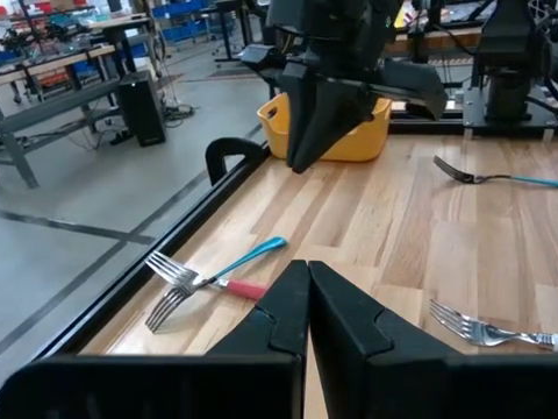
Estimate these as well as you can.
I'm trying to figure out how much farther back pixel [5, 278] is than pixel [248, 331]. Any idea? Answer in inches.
77.4 inches
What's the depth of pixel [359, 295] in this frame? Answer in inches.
3.2 inches
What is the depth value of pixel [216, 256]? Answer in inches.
16.9 inches
